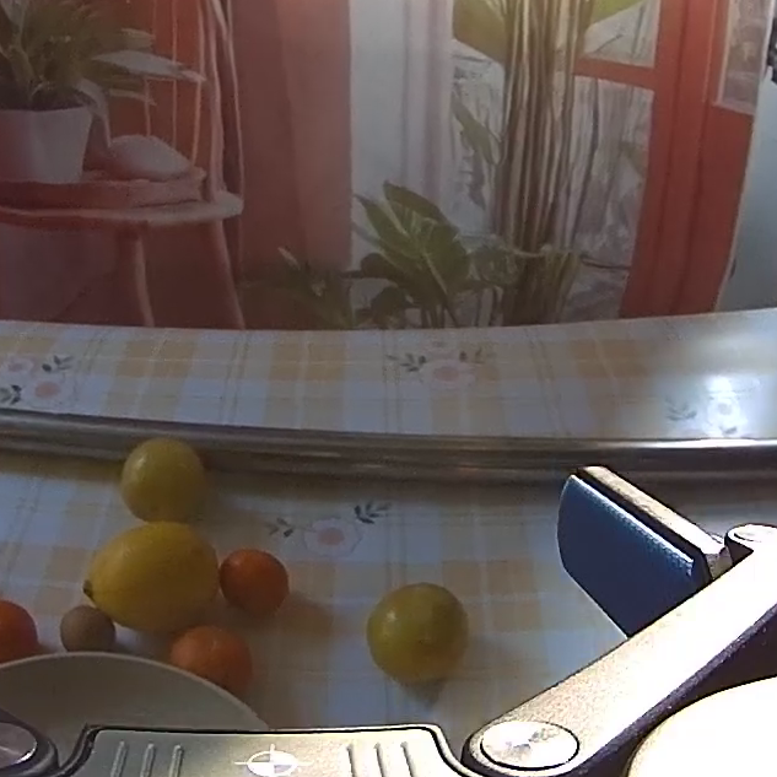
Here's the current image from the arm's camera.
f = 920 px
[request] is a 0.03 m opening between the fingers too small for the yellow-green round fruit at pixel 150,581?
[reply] yes
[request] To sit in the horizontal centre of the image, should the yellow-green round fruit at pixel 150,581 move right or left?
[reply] right
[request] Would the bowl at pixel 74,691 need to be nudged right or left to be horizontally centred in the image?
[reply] right
